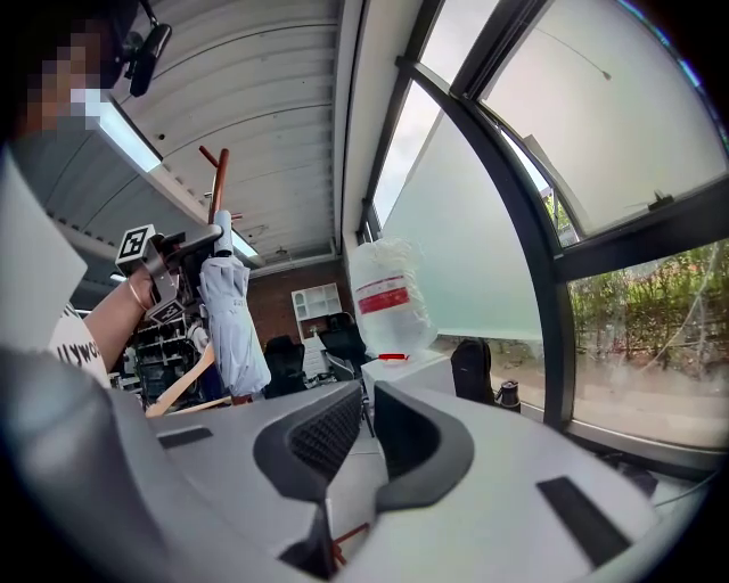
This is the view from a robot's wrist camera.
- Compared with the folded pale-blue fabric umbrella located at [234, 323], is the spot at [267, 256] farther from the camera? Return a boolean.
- true
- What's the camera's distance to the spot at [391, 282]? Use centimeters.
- roughly 59.6 cm
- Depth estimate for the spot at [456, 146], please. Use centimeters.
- roughly 66.2 cm
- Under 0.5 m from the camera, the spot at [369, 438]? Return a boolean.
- false
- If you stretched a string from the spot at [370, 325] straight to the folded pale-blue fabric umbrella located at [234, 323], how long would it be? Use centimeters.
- roughly 48.5 cm
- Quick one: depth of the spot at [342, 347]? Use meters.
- roughly 1.821 m
